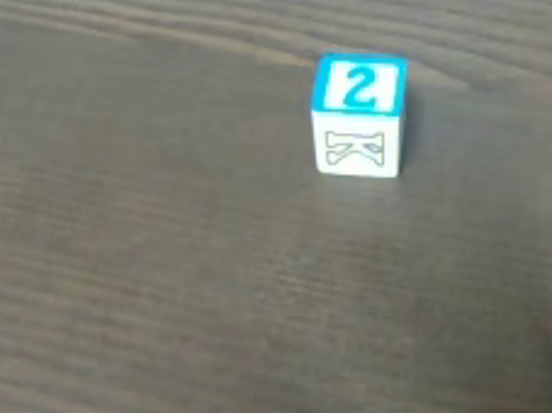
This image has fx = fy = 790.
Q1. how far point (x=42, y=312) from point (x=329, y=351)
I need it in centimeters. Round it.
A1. 9 cm

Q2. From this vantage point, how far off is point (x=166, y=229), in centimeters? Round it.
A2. 27 cm

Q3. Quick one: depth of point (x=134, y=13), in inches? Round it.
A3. 14 in

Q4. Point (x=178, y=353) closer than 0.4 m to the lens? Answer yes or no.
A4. yes

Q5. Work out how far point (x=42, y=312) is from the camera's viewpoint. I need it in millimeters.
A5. 257 mm

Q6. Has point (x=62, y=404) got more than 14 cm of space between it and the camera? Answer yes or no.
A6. yes

